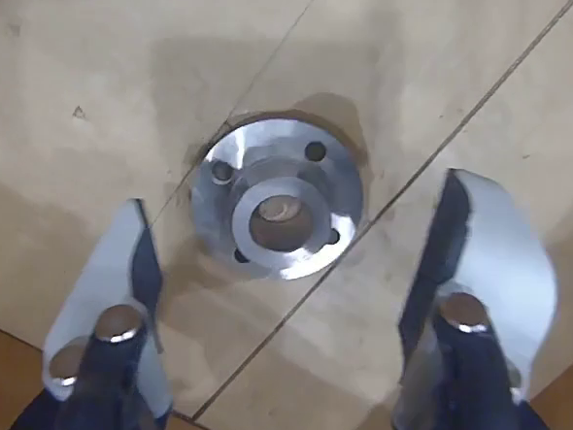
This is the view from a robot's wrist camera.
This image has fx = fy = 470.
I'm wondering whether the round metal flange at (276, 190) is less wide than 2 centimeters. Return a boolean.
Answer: False
